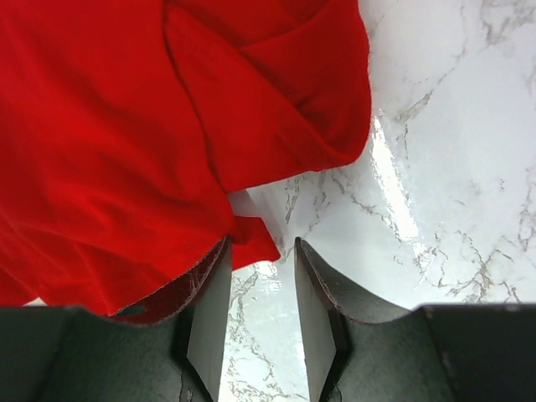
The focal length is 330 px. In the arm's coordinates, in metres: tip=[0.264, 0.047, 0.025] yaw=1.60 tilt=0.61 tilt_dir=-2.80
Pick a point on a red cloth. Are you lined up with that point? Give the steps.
Red cloth: at (146, 109)
Spot straight below the gripper: (266, 239)
Gap right in the picture ≈ -0.051 m
Gap up in the picture ≈ 0.062 m
Picture right, in the arm's axes = (cos(yaw), sin(yaw)) = (cos(1.60), sin(1.60)) = (-0.029, 1.000)
Picture up, in the arm's axes = (-sin(yaw), cos(yaw)) = (-1.000, -0.029)
Move = gap right × picture right + gap up × picture up = -0.051 × (-0.029, 1.000) + 0.062 × (-1.000, -0.029) = (-0.061, -0.053) m
Goal = tip + move = (0.264, 0.047) + (-0.061, -0.053) = (0.203, -0.006) m
Length of the move = √((-0.061)² + (-0.053)²) = 0.081 m
Lined up (within 0.02 m)? 0.081 ≥ 0.02, so no
